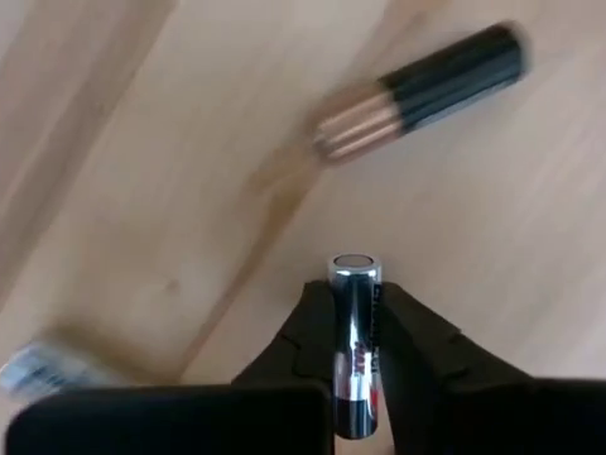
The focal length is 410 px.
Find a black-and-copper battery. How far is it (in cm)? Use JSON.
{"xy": [380, 109], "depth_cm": 8.2}
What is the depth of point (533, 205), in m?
0.10
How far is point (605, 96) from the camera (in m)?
0.10
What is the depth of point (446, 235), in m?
0.10
